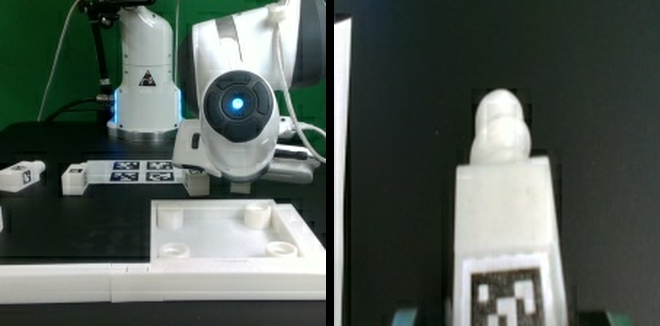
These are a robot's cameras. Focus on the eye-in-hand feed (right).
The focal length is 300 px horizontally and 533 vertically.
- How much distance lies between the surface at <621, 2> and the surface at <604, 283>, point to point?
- 4.1 inches
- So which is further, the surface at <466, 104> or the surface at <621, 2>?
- the surface at <621, 2>
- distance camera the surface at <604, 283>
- 4.3 inches
